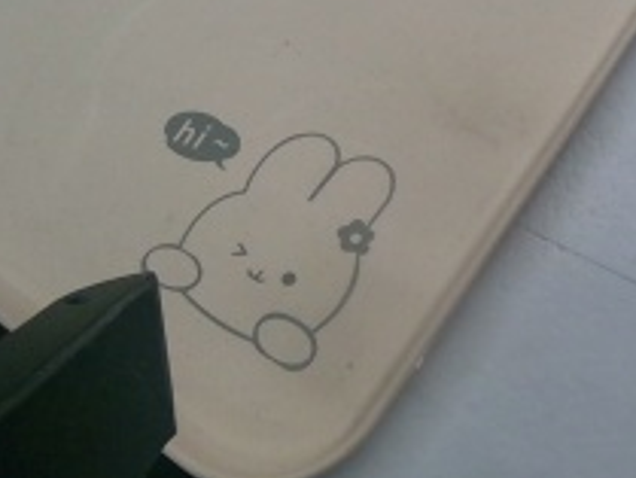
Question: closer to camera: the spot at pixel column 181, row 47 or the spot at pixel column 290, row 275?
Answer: the spot at pixel column 290, row 275

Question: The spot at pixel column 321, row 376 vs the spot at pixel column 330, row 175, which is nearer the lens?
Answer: the spot at pixel column 321, row 376

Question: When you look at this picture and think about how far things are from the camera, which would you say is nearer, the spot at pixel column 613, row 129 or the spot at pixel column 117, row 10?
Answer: the spot at pixel column 613, row 129

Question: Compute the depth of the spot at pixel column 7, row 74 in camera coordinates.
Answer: 28.5cm

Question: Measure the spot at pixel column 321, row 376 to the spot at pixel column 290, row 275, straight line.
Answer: 3.4cm

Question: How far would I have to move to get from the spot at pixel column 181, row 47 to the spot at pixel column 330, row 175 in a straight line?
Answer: 9.0cm

